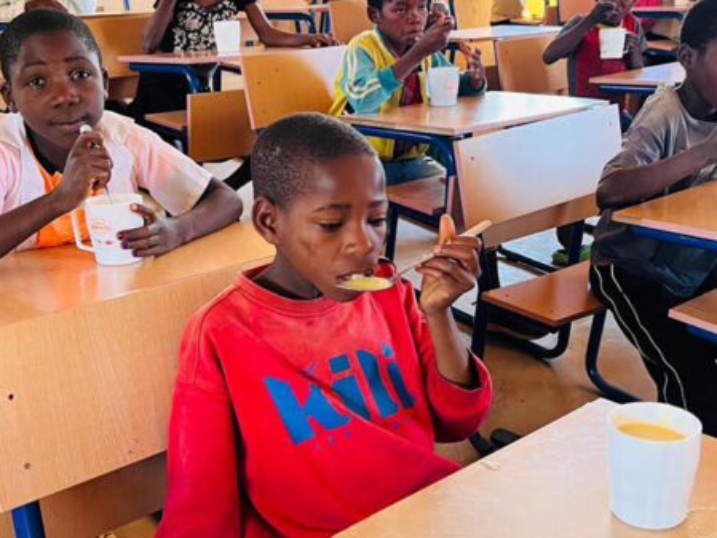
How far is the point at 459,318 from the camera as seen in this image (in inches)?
127

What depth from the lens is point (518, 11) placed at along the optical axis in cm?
729

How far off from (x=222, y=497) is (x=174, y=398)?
138mm

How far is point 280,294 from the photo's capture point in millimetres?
1285

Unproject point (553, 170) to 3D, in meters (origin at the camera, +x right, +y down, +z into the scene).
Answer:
(0.53, -0.27, 2.51)

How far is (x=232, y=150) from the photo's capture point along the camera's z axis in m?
3.63

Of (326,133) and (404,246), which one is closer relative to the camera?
(326,133)

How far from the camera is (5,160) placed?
1714 millimetres

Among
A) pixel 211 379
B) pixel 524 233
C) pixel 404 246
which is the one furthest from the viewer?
pixel 404 246

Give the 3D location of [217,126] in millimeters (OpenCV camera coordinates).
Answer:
(-545, -551, 3567)

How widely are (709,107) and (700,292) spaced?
1.45 feet

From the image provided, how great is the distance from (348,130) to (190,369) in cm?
39

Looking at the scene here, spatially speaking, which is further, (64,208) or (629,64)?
(629,64)

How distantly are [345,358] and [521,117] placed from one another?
6.05ft

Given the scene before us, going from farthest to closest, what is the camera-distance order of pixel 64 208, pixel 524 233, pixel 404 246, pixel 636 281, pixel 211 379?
pixel 404 246
pixel 524 233
pixel 636 281
pixel 64 208
pixel 211 379

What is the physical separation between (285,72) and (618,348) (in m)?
1.55

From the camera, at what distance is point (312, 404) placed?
1.19 metres

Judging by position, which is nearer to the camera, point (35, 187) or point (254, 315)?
point (254, 315)

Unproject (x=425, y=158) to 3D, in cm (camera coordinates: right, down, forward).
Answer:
(24, -40, 334)

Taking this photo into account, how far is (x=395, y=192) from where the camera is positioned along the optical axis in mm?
3048

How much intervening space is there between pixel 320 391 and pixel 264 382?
0.07 meters

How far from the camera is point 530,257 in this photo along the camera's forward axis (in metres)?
3.79

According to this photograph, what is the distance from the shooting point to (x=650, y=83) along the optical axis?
358cm
